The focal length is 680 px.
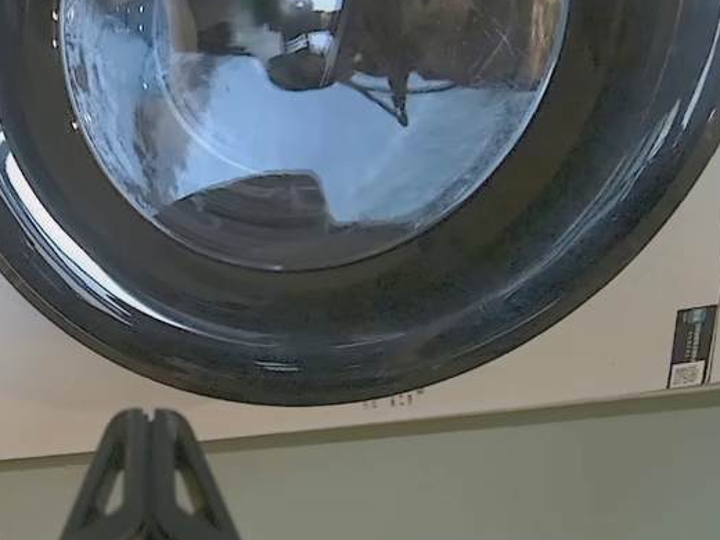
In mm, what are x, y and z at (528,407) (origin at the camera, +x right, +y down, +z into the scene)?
(120, 104, 553)

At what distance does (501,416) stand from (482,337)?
0.107 m

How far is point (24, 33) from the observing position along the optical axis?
413 millimetres

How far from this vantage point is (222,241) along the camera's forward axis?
1.586 ft

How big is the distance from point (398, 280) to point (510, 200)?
3.23 inches

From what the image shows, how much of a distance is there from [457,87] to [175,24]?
0.599 feet

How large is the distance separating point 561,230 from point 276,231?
17.5 centimetres

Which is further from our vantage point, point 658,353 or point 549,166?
point 658,353

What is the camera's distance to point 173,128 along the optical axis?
18.26 inches

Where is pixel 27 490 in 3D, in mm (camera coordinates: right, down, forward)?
(-319, 219, 599)

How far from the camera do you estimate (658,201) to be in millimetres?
440

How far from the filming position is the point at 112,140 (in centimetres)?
45.6

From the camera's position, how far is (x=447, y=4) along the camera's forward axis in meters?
0.441

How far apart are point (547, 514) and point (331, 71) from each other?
0.399m

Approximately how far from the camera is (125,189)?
46.3 cm

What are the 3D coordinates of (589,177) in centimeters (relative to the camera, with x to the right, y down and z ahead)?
(12.6, -5.1, 44.8)

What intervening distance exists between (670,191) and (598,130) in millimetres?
50

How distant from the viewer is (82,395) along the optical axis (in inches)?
21.48

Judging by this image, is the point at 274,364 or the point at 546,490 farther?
the point at 546,490

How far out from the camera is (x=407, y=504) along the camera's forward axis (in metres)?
0.604
